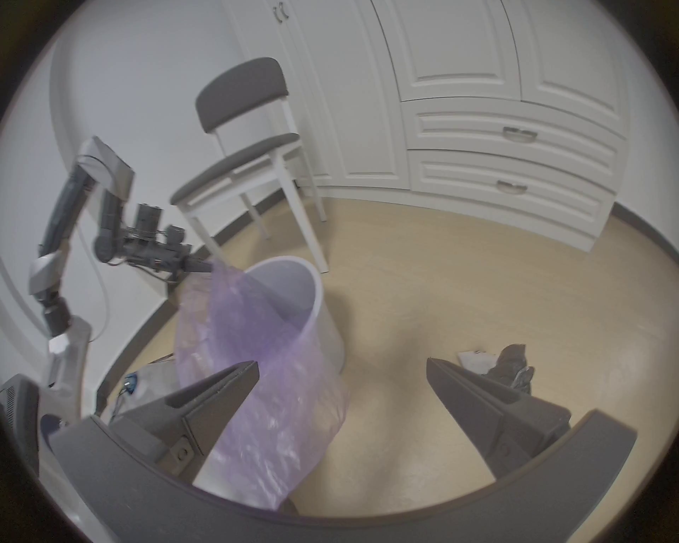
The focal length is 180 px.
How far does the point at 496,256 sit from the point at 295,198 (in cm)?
64.1

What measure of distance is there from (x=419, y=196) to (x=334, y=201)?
50.6 cm

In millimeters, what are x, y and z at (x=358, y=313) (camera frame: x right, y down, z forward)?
(51, 114, 495)

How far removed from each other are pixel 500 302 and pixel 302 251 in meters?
0.72

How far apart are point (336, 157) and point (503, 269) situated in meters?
0.87

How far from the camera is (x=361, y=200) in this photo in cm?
96.9

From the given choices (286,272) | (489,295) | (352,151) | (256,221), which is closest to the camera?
(286,272)

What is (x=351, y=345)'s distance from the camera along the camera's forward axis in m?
0.43

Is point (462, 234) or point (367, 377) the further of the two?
point (462, 234)

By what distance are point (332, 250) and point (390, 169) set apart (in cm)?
44.2

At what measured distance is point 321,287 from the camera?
0.26 metres

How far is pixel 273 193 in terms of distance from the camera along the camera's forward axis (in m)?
1.29

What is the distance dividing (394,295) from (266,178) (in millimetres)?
461

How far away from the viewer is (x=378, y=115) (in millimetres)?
566

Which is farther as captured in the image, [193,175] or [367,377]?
[193,175]

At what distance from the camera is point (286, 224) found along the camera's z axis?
1015mm

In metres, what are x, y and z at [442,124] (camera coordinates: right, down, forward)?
(0.344, -0.495, 0.459)

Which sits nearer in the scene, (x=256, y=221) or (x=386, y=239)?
(x=386, y=239)

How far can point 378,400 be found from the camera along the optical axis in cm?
33.0

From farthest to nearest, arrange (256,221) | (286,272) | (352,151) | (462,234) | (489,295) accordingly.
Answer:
1. (256,221)
2. (352,151)
3. (462,234)
4. (489,295)
5. (286,272)

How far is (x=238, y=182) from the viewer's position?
40.6 centimetres

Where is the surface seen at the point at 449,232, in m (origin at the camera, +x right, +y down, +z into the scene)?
(0.411, -0.150, 0.617)

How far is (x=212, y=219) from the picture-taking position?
1.04m
